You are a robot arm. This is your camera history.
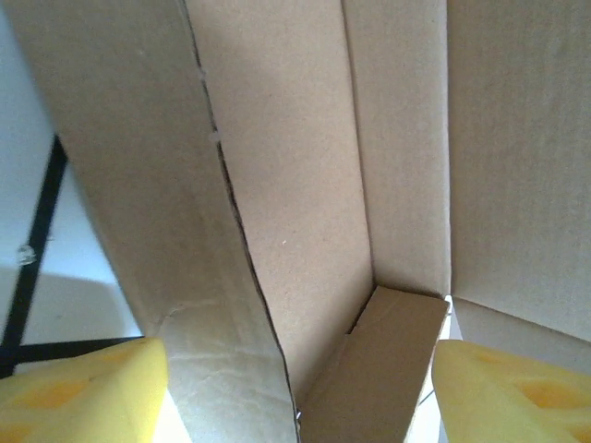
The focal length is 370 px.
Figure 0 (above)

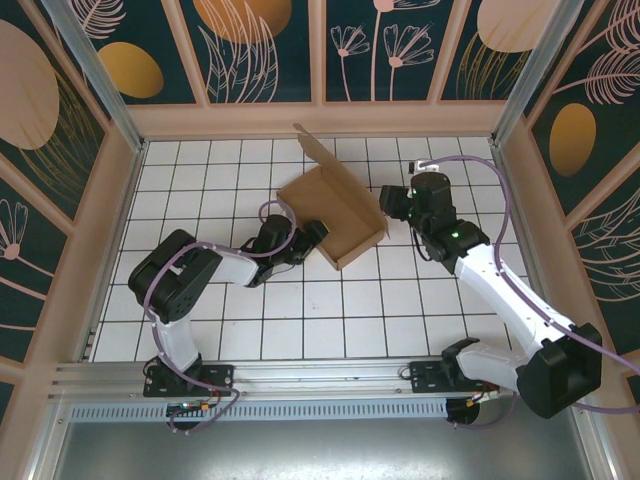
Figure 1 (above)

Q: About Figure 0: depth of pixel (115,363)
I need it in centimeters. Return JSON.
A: {"answer_cm": 7.7}
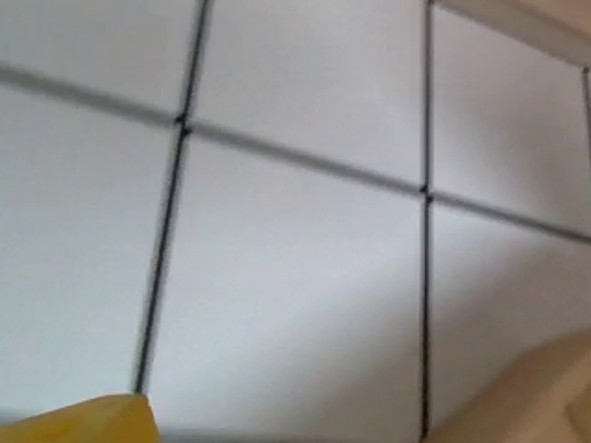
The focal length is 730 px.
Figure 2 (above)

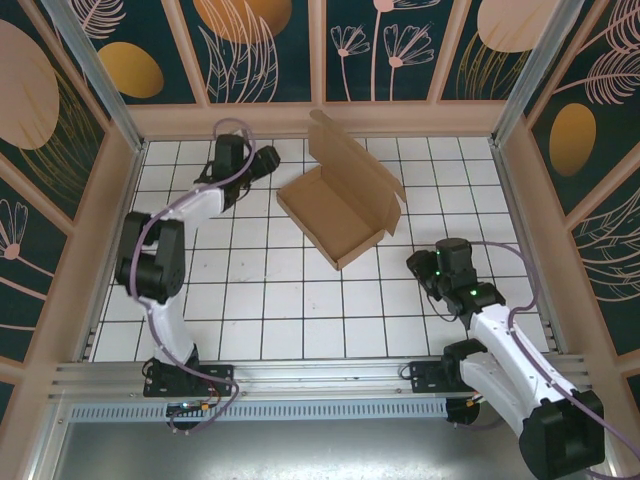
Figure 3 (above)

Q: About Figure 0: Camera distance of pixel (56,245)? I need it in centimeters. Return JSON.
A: {"answer_cm": 8.3}
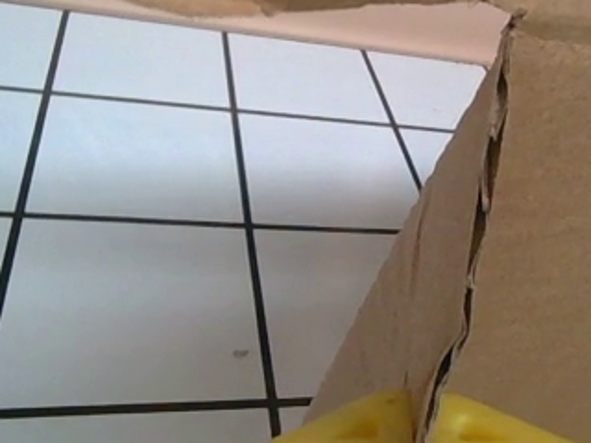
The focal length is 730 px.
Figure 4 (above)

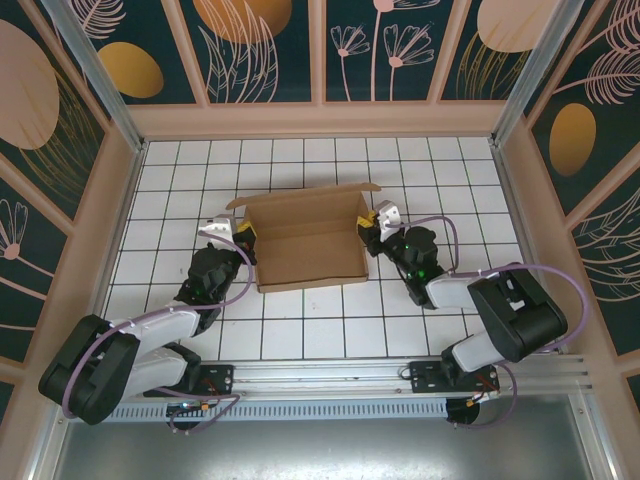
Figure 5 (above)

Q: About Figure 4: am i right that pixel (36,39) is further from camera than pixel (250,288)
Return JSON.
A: {"answer": true}
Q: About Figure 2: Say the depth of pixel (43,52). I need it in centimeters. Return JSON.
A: {"answer_cm": 24.1}
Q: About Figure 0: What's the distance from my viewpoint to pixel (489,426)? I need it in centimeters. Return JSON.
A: {"answer_cm": 6.9}
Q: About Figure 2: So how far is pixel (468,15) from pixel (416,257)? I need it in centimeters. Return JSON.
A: {"answer_cm": 13.0}
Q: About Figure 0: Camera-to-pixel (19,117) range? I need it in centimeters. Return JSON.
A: {"answer_cm": 7.5}
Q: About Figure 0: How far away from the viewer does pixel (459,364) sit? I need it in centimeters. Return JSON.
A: {"answer_cm": 8.1}
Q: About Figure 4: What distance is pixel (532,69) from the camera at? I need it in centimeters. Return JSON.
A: {"answer_cm": 8.3}
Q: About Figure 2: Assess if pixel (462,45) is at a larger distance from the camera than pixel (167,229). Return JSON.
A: {"answer": true}
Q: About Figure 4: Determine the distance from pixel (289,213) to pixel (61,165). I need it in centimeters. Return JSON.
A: {"answer_cm": 11.0}
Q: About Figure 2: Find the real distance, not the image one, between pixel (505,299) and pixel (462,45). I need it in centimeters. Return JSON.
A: {"answer_cm": 11.9}
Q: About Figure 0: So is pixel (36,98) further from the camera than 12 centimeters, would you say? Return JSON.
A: {"answer": false}
